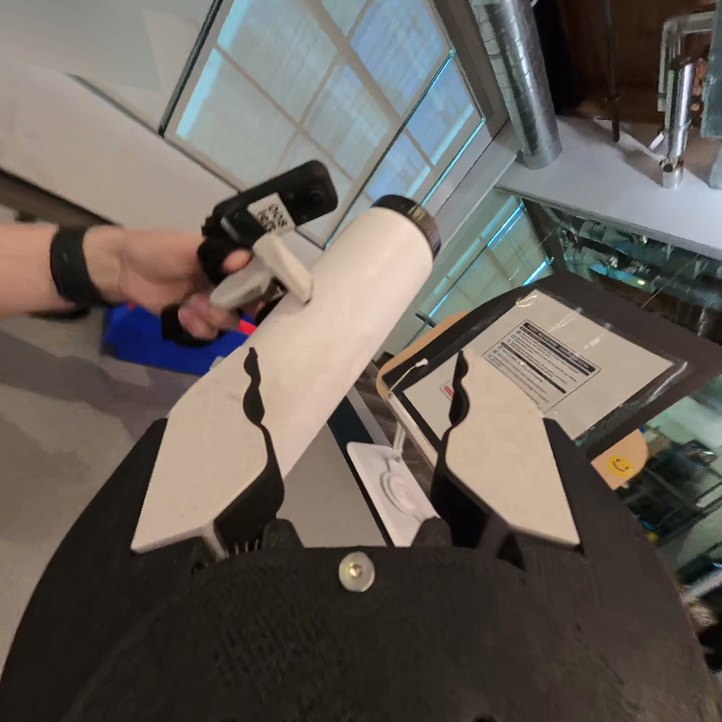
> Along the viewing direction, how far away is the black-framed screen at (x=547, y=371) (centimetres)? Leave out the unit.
43.5
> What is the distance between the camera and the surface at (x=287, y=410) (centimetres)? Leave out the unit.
16.3
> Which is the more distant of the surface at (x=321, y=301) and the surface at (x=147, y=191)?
surface at (x=147, y=191)
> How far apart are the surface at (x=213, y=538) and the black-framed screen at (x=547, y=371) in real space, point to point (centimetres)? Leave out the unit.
47.8
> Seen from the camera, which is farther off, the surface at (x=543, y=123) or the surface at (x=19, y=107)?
surface at (x=543, y=123)
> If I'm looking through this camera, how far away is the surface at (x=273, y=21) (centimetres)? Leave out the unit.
207.3
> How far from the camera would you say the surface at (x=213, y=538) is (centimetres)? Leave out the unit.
6.1
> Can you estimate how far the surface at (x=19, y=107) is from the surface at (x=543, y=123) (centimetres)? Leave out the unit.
370.1
